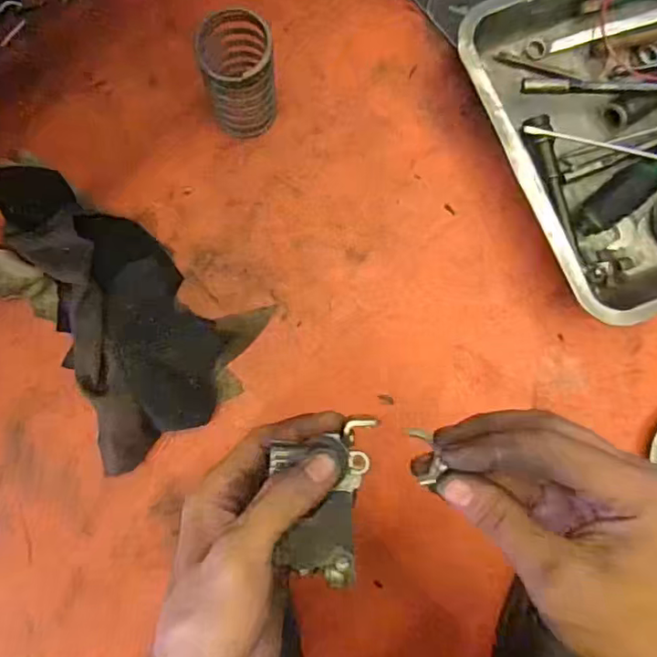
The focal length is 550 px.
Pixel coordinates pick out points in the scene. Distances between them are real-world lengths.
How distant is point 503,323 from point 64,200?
39.7 centimetres

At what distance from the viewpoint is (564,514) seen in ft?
0.873

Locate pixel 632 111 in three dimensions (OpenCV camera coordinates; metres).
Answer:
(0.260, -0.187, 0.473)

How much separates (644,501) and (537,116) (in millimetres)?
357

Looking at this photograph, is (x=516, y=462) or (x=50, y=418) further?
(x=50, y=418)

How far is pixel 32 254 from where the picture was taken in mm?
457

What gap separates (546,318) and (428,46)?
10.65 inches

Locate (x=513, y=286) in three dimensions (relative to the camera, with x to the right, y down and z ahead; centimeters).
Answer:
(16.0, -3.9, 49.2)

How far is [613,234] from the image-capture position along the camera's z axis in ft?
1.587

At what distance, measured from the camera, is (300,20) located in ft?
1.570

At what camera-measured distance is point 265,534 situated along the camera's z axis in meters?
0.238

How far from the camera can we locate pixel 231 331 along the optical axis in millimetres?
480

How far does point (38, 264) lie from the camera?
0.457 meters

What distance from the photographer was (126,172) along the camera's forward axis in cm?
47.8

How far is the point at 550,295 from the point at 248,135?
302 mm

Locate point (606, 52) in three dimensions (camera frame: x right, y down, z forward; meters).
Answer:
(0.249, -0.248, 0.489)

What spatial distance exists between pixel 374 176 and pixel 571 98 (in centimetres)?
18.7

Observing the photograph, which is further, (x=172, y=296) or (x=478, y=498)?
(x=172, y=296)

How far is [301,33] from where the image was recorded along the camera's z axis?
479mm

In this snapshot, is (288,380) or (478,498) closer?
(478,498)

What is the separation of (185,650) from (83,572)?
29.0 cm
